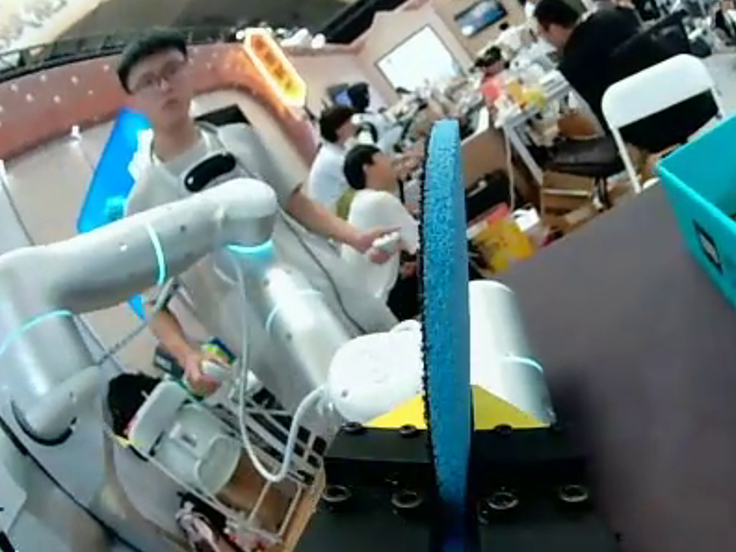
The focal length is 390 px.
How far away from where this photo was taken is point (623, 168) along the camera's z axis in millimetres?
1673

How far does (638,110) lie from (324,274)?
3.782 feet

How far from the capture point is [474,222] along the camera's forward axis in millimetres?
2118

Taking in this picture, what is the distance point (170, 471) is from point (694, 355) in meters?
2.11

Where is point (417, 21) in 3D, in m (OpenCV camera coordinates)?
(0.647, -4.401, 5.749)

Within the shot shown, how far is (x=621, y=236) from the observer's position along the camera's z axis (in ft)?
1.77

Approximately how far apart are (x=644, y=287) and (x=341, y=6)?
7.70 metres

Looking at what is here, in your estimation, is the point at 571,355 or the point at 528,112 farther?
the point at 528,112

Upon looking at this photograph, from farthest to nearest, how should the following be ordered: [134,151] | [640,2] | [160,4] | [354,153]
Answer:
[160,4] > [640,2] > [354,153] > [134,151]

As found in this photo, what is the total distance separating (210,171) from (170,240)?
1.444 feet

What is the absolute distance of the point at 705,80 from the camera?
798mm

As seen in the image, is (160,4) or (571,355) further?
(160,4)

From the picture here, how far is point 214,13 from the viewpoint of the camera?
4593mm

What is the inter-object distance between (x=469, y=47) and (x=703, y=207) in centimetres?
675.5

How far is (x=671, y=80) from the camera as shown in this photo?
2.879 feet

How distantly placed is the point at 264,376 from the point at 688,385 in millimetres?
844

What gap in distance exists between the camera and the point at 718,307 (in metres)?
0.30

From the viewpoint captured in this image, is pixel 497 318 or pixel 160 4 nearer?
pixel 497 318

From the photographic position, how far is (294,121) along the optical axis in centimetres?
469.9

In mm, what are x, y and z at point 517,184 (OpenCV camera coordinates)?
(937, -578, 2302)

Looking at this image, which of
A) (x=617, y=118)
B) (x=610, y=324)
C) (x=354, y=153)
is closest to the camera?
(x=610, y=324)

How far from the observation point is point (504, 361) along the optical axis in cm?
32.8

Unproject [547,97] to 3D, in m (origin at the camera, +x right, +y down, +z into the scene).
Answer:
(1.030, -1.066, 1.973)
